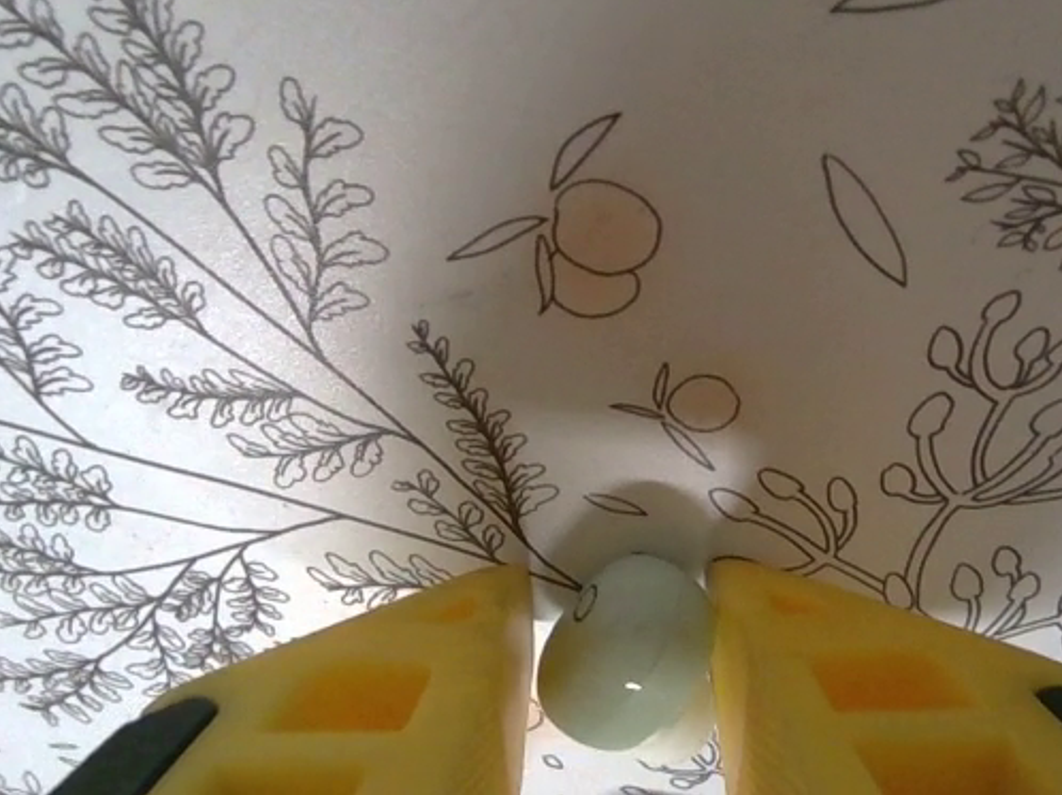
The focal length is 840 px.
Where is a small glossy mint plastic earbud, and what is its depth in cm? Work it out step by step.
Position in the image: (628, 657)
Endpoints: (621, 750), (630, 556)
Size in pixels = √((630 − 621)² + (750 − 556)²) = 194 px
Real size ≈ 2.2 cm
Distance = focal length × real size ÷ size in pixels = 840 × 2.2 ÷ 194 = 9.5 cm
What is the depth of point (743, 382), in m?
0.08
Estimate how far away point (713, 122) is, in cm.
6.6
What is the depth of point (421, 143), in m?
0.07
